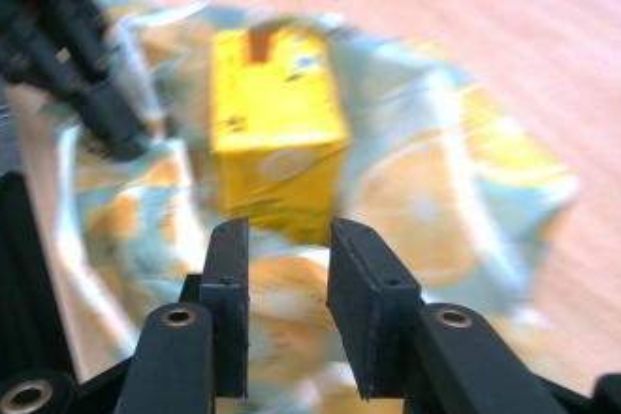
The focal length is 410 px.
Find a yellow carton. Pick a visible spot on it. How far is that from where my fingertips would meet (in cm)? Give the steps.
Where the fingertips would meet: pixel (287, 249), depth ≈ 11.2 cm
Yellow carton: pixel (279, 132), depth ≈ 12.7 cm
Forward = object depth − fingertip depth = 12.7 − 11.2 = 1.5 cm
Right of the fingertips ≈ -0.1 cm
Down from the fingertips ≈ -3.5 cm
Distance = √(forward² + right² + down²) = √(1.5² + (-0.1)² + (-3.5)²) = 3.8 cm
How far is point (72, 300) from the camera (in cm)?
21.3
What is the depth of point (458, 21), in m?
0.361
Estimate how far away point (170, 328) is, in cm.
6.5
